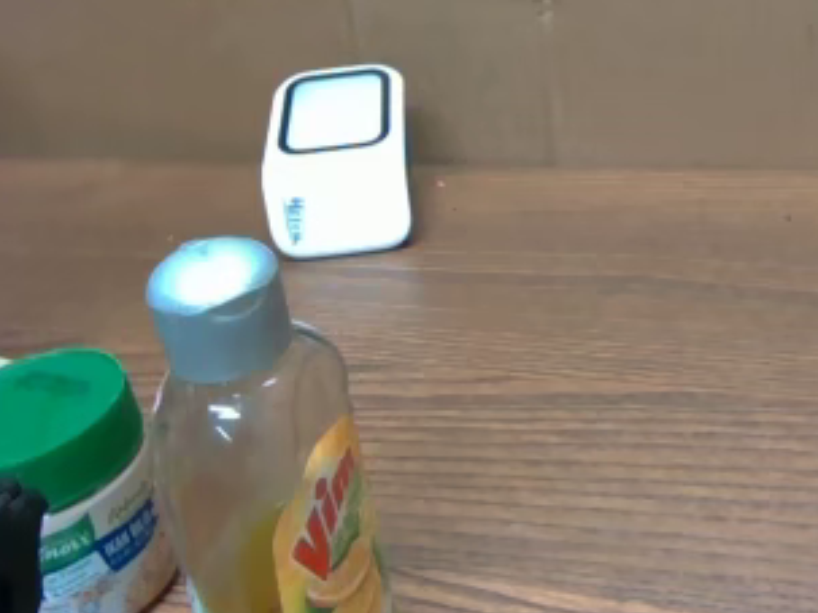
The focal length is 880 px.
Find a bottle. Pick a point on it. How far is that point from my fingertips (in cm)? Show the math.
Where the fingertips would meet: at (500, 525), depth ≈ 9.5 cm
Bottle: at (268, 509), depth ≈ 21.6 cm
Ahead = object depth − fingertip depth = 21.6 − 9.5 = 12.1 cm
Right of the fingertips ≈ -5.8 cm
Down from the fingertips ≈ 4.0 cm
Total distance = √(ahead² + right² + down²) = √(12.1² + (-5.8)² + 4.0²) = 14.0 cm
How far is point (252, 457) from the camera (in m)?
0.21
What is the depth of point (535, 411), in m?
0.40
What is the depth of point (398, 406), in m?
0.41
